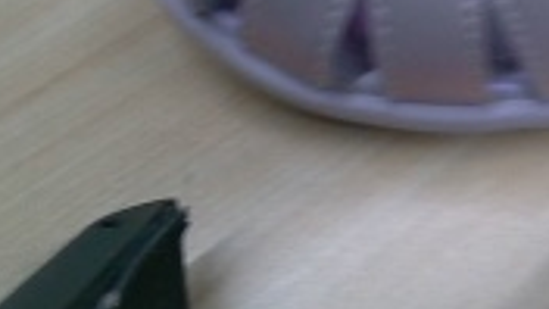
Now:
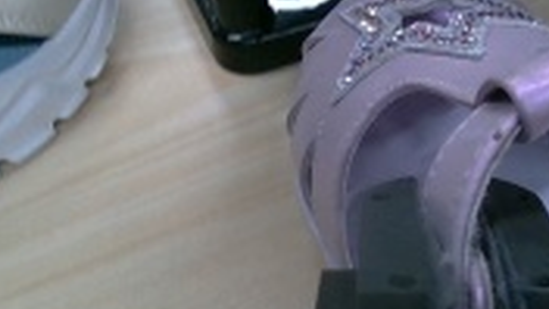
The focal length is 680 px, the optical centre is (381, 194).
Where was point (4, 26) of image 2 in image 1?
out of view
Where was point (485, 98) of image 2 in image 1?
moved
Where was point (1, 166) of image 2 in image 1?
out of view
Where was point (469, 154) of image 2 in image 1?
out of view
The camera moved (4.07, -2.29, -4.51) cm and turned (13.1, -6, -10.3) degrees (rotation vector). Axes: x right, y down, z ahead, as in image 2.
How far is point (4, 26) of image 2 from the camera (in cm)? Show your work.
Match in image 1: out of view, so can't triangulate
Depth by eye ≈ 17.8 cm
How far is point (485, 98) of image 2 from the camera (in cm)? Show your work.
Match in image 1: it moved, so can't triangulate
Depth by eye ≈ 9.8 cm
